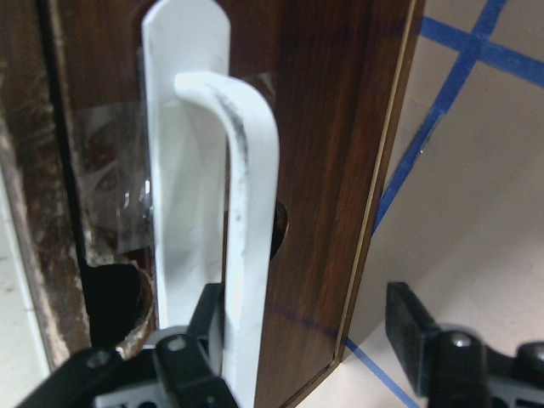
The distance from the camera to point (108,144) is 11.2 cm.
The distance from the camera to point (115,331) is 14.4 cm.
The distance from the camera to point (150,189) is 12.7 cm.
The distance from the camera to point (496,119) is 20.7 cm.
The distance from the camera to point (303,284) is 23.8 cm.
